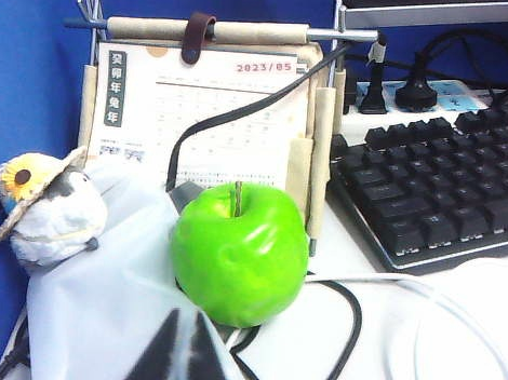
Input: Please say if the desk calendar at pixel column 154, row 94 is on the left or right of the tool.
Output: It's left for the desk calendar at pixel column 154, row 94.
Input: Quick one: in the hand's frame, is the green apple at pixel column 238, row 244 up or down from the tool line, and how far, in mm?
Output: The up/down offset of the green apple at pixel column 238, row 244 from the tool axis, in the tool frame, is 103 mm down.
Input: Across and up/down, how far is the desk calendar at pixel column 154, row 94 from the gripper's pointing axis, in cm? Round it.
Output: The gripper should go 5 cm to the left and 8 cm down.
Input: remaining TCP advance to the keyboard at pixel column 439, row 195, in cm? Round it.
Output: Looks like 22 cm.
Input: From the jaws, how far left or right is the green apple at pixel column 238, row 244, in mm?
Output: Should be 10 mm to the right.
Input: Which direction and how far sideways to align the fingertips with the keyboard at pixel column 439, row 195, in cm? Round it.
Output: Maybe 15 cm to the right.
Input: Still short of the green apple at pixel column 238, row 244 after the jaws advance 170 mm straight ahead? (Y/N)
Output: N.
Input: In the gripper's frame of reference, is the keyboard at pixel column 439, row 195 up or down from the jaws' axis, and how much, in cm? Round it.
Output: In the tool frame, the vertical correction needed to align with the keyboard at pixel column 439, row 195 is 13 cm down.
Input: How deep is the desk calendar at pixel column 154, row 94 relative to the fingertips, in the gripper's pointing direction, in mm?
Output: 272 mm more.
